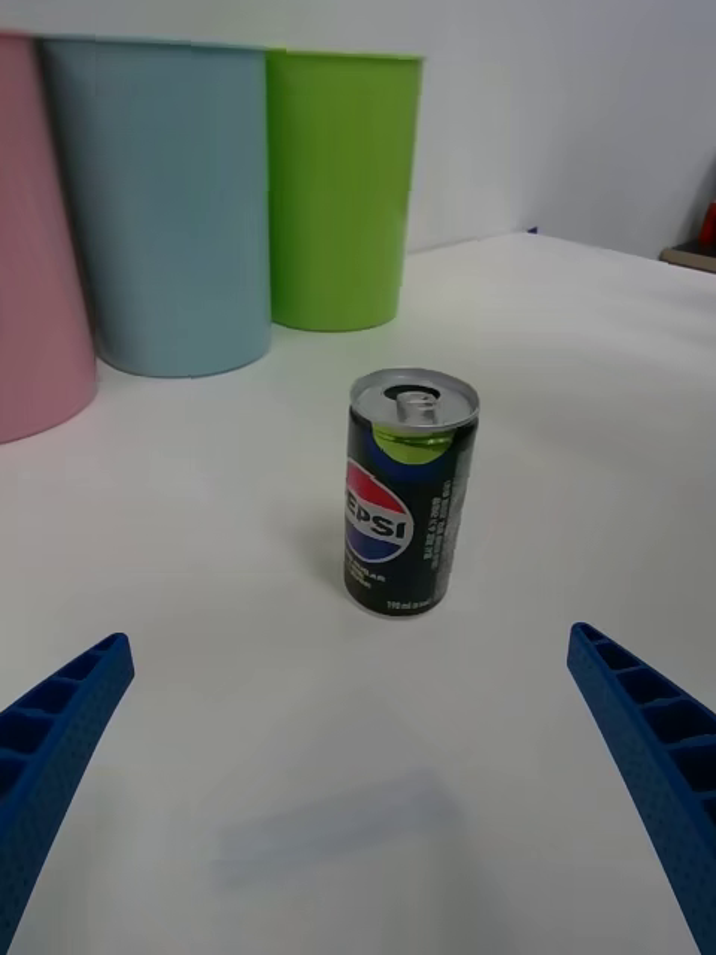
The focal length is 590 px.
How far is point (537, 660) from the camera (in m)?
0.255
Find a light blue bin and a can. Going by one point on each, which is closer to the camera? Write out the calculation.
Light blue bin: at (167, 187), depth ≈ 39.5 cm
Can: at (409, 449), depth ≈ 22.2 cm
Compare the depths: 22.2 < 39.5
Closer: can
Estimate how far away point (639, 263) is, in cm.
83.4
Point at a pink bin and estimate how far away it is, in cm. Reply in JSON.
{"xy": [45, 343], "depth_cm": 38.1}
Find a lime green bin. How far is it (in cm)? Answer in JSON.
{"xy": [339, 146], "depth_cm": 47.8}
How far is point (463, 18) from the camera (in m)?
0.689
